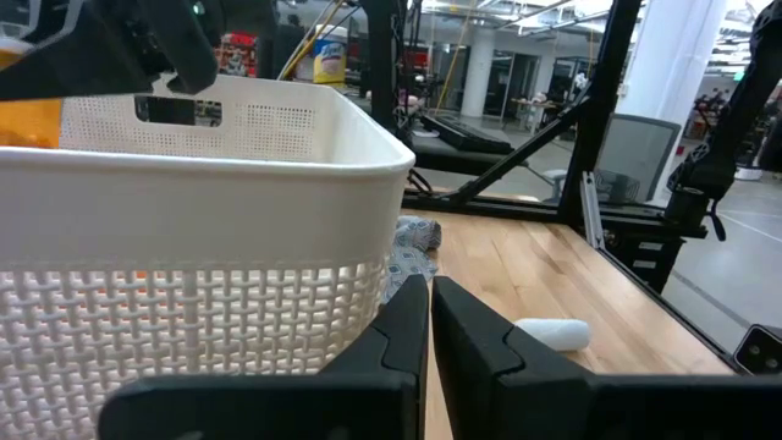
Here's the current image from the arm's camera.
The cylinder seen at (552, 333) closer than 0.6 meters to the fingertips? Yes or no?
Yes
